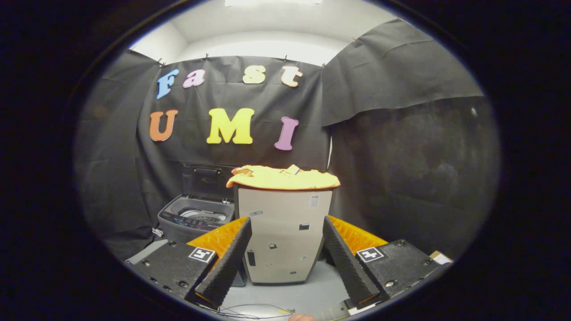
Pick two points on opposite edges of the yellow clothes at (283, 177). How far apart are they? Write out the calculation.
Physical span ≈ 39.0 cm
Edges: (230, 177), (337, 177)
Span in pixels = 337 − 230 = 107 px
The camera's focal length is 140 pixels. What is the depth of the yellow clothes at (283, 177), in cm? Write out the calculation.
Depth = focal length × physical span ÷ span in pixels = 140 × 39.0 ÷ 107 = 51.0 cm
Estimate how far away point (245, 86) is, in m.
0.967
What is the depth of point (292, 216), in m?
0.516
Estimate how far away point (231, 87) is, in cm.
93.9
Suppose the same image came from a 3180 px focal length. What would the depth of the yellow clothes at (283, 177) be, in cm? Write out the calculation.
Depth = focal length × physical span ÷ span in pixels = 3180 × 39.0 ÷ 107 = 1159.1 cm
